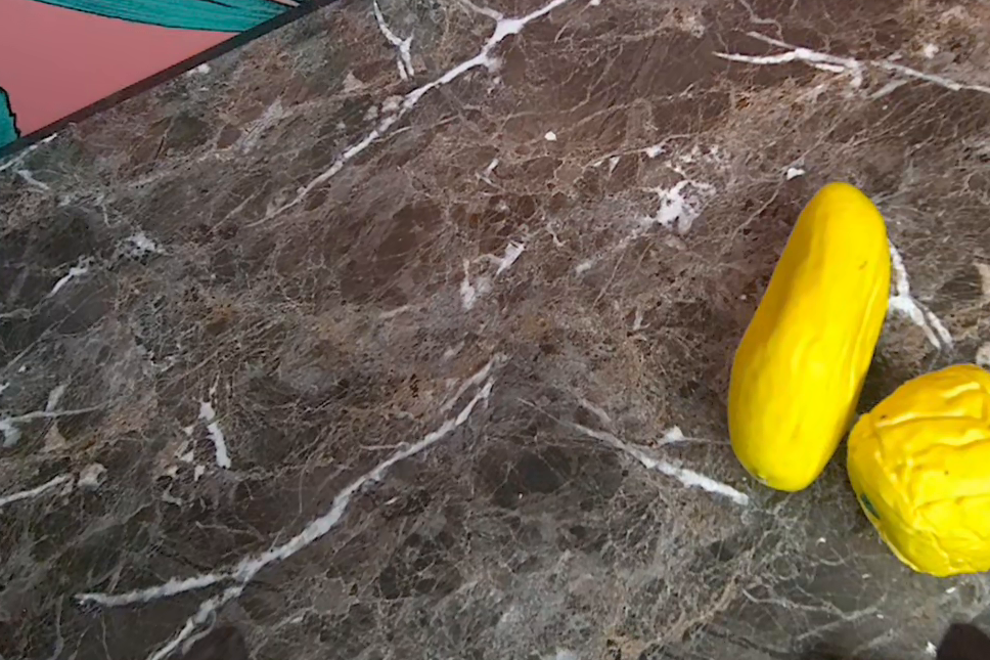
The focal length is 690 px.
What size is the long yellow fruit seen at (805, 333) along its longest edge? -> About 11.9 cm
Width across the long yellow fruit seen at (805, 333), please. -> About 4.9 cm
how far away is the long yellow fruit seen at (805, 333) from the camera in this shot -> About 27.0 cm
